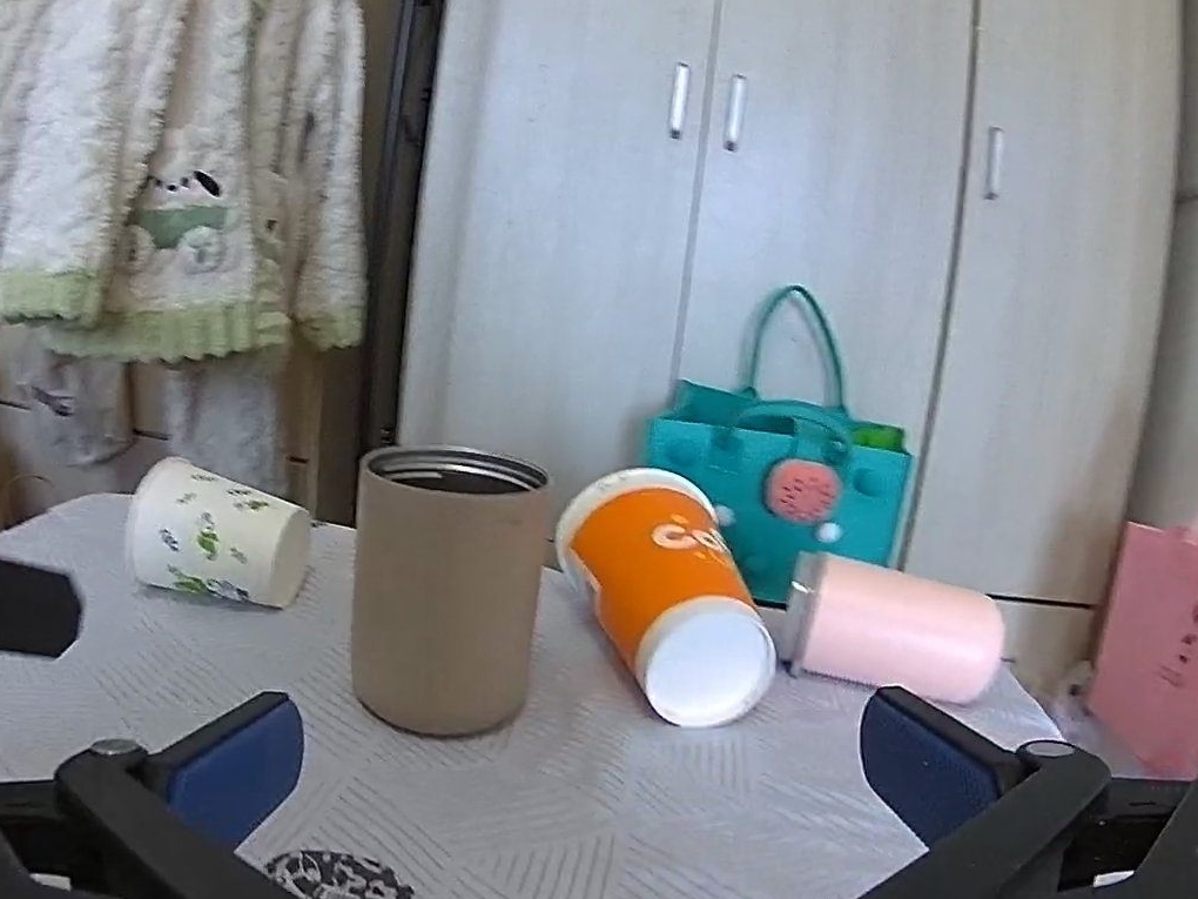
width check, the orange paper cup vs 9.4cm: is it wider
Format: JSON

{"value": false}

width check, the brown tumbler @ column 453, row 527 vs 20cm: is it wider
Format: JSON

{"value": false}

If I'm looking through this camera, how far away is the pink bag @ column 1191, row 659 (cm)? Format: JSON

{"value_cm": 77.0}

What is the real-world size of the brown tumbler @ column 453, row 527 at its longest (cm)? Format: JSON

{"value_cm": 11.8}

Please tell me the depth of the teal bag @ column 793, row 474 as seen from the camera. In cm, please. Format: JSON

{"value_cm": 89.2}

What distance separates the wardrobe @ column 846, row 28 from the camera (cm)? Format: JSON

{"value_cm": 97.5}

